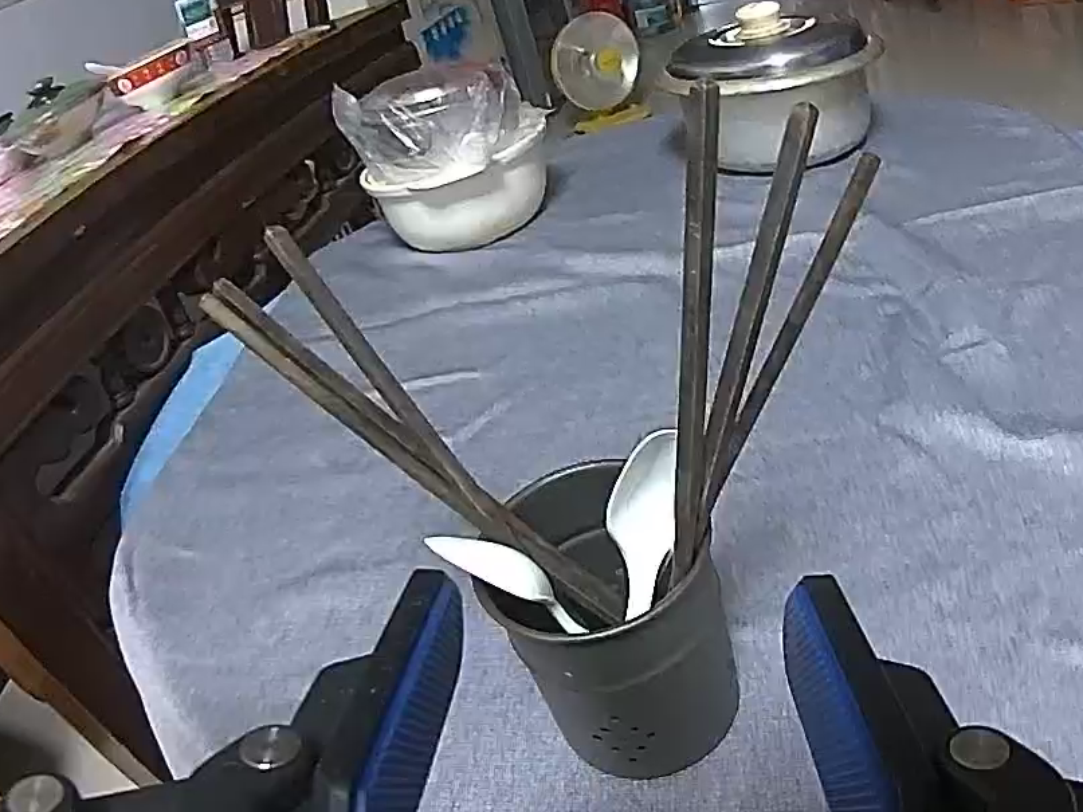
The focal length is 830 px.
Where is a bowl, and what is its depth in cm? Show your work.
Pixel: (485, 206)
Opposite edges: (385, 217), (545, 172)
Size in the image = √((545 − 385)² + (217 − 172)²) = 166 px
True size ≈ 15.3 cm
Depth = focal length × true size ÷ size in the image = 830 × 15.3 ÷ 166 = 76.5 cm
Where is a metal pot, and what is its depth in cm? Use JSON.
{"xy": [776, 59], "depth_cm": 67.1}
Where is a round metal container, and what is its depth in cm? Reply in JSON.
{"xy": [642, 695], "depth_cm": 25.8}
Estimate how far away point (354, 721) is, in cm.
8.4
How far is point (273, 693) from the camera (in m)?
0.36
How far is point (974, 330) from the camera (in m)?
0.47
